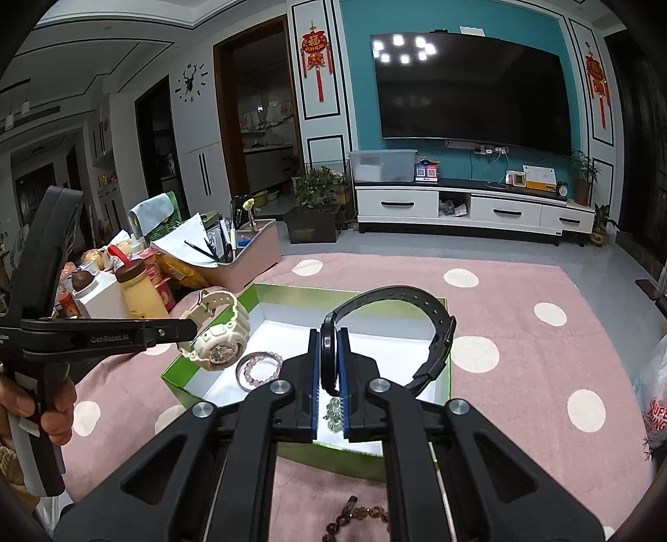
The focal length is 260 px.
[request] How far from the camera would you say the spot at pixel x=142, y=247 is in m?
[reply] Approximately 0.54 metres
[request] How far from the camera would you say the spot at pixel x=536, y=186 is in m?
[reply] Approximately 1.48 metres
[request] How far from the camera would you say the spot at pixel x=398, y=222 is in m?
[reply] Approximately 1.82 metres
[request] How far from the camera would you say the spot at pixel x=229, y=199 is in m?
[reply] Approximately 2.57 metres
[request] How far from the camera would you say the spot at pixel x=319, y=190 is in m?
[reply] Approximately 1.98 metres
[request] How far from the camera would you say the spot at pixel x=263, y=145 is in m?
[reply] Approximately 3.61 metres
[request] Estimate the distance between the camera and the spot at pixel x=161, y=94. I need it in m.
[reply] Approximately 2.41 metres
